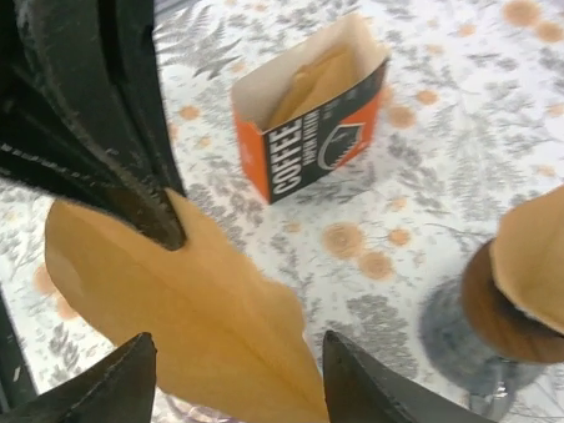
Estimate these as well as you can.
If I wanted my jaws lined up with the brown paper coffee filter at x=225, y=323, how far would I slide sideways, in cm? Tell me briefly.
Estimate: 0.4 centimetres left.
is the box at x=288, y=157 on the gripper's right side
Yes
What's the forward offset of the box at x=288, y=157 from the fingertips along the tool axis, in cm? Answer in a sentence.
I'd say 29.0 centimetres.
